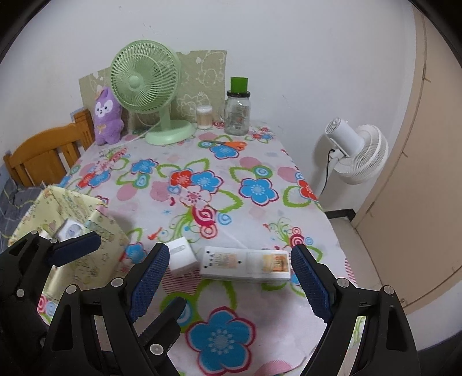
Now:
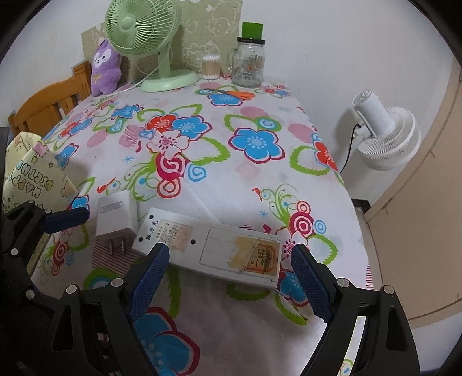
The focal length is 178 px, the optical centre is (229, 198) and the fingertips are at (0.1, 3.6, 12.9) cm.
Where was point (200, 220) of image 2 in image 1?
[238, 249]
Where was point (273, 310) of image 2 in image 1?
[291, 293]
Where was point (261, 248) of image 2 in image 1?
[277, 258]
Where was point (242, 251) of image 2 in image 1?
[268, 262]
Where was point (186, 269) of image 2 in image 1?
[238, 279]
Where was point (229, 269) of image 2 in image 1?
[263, 272]
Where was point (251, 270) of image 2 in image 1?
[275, 271]
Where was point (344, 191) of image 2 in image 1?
[322, 214]
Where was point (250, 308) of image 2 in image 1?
[278, 294]
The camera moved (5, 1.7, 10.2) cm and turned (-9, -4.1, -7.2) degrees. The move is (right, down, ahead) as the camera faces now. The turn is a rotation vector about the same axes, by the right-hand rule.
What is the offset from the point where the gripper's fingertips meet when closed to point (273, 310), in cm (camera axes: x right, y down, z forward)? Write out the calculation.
Match in image 1: (291, 293)
Lens distortion: too large to triangulate
Depth ≈ 12.0 cm
Right of the camera ≈ 3.5 cm
Down from the camera ≈ 9.0 cm
From the fingertips = (right, down, depth) - fingertips = (3.5, 9.0, 12.0) - (0.1, 3.6, 12.9) = (3.4, 5.4, -0.9) cm
Between the fingers? no
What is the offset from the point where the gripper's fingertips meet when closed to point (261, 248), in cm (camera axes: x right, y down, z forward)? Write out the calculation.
Match in image 1: (277, 258)
Lens distortion: too large to triangulate
Depth ≈ 13.2 cm
Right of the camera ≈ 2.5 cm
Down from the camera ≈ 3.9 cm
From the fingertips = (right, down, depth) - fingertips = (2.5, 3.9, 13.2) - (0.1, 3.6, 12.9) = (2.4, 0.3, 0.3) cm
Between the fingers? maybe
